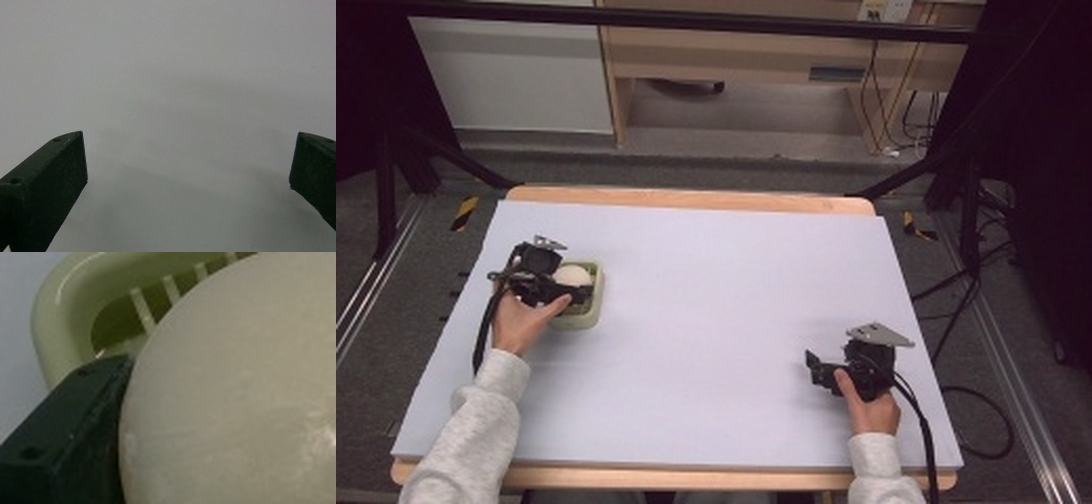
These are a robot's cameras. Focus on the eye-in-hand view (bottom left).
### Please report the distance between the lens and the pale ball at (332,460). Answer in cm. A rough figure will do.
Approx. 7 cm.

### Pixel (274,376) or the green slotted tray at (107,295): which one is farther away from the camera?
The green slotted tray at (107,295).

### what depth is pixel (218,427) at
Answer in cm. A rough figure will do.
Approx. 7 cm.

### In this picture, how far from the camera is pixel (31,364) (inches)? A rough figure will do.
Approx. 6 in.

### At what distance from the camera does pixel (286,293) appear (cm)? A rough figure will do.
Approx. 8 cm.

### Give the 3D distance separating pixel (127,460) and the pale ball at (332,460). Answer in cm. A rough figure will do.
Approx. 3 cm.

